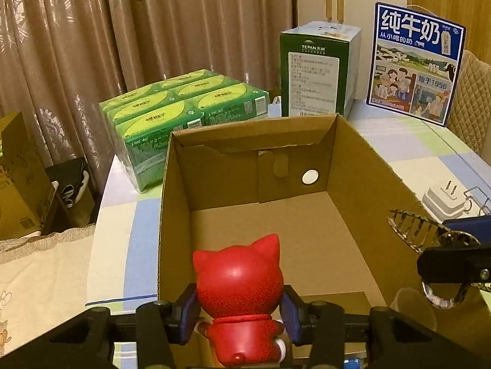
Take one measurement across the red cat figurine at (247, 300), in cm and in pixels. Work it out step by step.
True size ≈ 3.9 cm
Endpoints: (200, 303), (280, 298)
Size in the image = √((280 - 200)² + (303 - 298)²) = 80 px
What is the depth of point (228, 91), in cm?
48.2
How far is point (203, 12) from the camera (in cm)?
105.7
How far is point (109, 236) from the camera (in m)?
0.382
